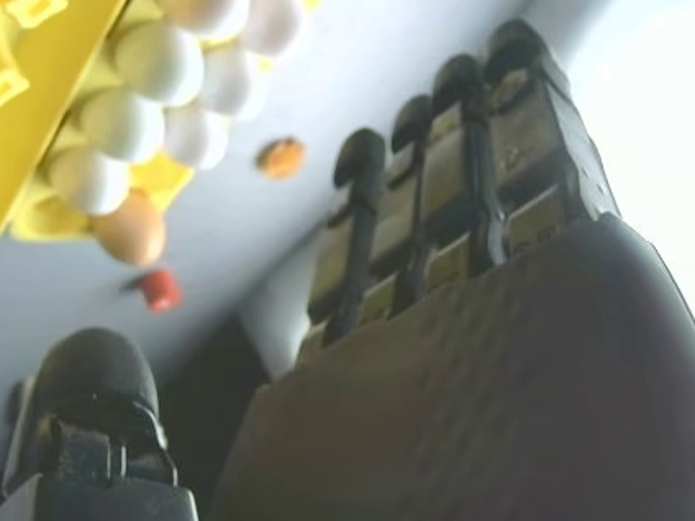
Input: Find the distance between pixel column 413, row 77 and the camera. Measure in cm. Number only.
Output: 46.3
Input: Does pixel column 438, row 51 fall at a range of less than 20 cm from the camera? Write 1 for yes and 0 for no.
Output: 0
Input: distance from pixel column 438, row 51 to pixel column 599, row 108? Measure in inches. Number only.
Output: 8.6
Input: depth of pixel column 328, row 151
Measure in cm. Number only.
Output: 49.3
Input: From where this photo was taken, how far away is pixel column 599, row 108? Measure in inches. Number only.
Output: 21.9
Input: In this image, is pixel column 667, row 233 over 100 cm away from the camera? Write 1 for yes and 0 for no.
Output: 0
